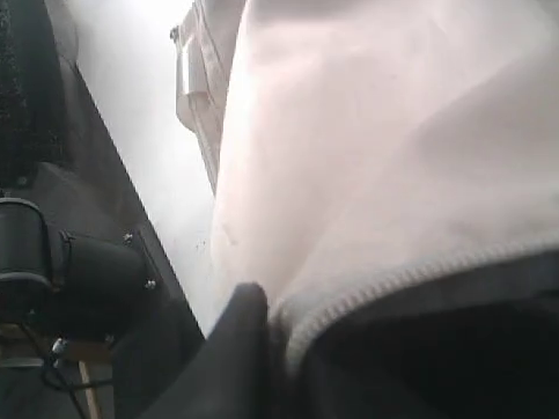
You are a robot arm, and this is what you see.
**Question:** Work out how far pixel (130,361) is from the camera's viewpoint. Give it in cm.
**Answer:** Approximately 55.4 centimetres.

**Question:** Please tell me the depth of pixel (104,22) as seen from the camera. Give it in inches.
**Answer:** The depth is 33.6 inches.

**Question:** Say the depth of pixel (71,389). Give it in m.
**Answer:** About 0.591 metres from the camera.

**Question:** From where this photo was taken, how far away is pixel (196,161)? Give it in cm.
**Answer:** Around 58.4 centimetres.

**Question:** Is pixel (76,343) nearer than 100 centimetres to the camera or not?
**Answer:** yes

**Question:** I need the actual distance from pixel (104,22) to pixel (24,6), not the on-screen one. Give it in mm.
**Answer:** It's about 114 millimetres.

